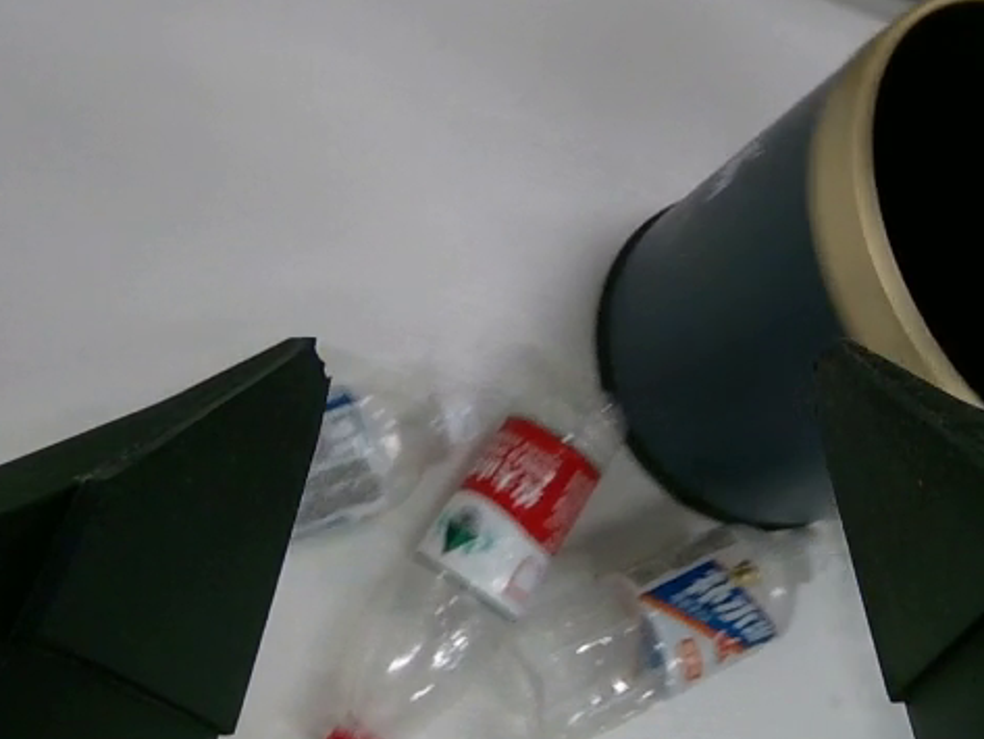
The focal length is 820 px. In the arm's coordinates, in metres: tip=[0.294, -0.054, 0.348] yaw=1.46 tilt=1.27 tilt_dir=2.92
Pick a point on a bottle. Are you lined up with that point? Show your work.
Bottle: at (637, 638)
Spot straight below the gripper: (390, 496)
Offset right in the picture ~ 0.132 m
Offset up in the picture ~ -0.069 m
Picture right, in the arm's axes = (cos(yaw), sin(yaw)) = (cos(1.46), sin(1.46)) = (0.111, 0.994)
Picture up, in the arm's axes = (-sin(yaw), cos(yaw)) = (-0.994, 0.111)
Move = offset right * picture right + offset up * picture up = 0.132 * (0.111, 0.994) + (-0.069) * (-0.994, 0.111) = (0.083, 0.124) m
Goal = tip + move = (0.294, -0.054) + (0.083, 0.124) = (0.377, 0.070) m
Distance to move = sqrt(0.083**2 + 0.124**2) = 0.149 m
Lined up (within 0.02 m)? 0.149 >= 0.02, so no
